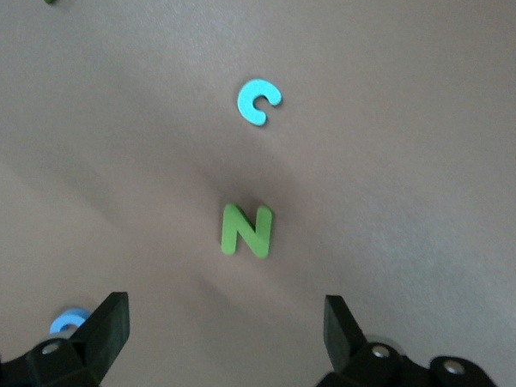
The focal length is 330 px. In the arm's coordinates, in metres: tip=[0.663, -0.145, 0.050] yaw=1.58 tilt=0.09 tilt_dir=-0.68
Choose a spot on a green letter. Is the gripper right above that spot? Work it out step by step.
Green letter: pixel (256, 236)
Spot straight below the gripper: (237, 267)
Gap right in the picture ≈ 0.013 m
Gap up in the picture ≈ 0.023 m
Picture right, in the arm's axes = (cos(yaw), sin(yaw)) = (cos(1.58), sin(1.58)) = (-0.009, 1.000)
Picture up, in the arm's axes = (-sin(yaw), cos(yaw)) = (-1.000, -0.009)
Move = gap right · picture right + gap up · picture up = 0.013 · (-0.009, 1.000) + 0.023 · (-1.000, -0.009) = (-0.023, 0.013) m
Target = tip + move = (0.663, -0.145) + (-0.023, 0.013) = (0.640, -0.132) m
Distance to move = √((-0.023)² + 0.013²) = 0.026 m
Lined up (within 0.02 m)? 0.026 ≥ 0.02, so no
